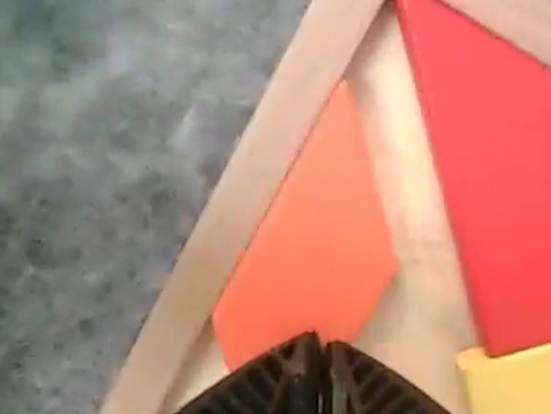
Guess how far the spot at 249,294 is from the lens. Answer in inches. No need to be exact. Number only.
5
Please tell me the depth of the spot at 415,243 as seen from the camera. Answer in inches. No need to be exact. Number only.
5
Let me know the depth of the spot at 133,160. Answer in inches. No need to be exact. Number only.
5
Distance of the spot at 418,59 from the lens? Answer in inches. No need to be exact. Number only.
4
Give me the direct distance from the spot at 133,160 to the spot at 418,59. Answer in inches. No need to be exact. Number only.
2
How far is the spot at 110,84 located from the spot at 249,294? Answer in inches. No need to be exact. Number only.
2
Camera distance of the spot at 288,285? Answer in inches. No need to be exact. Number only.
5
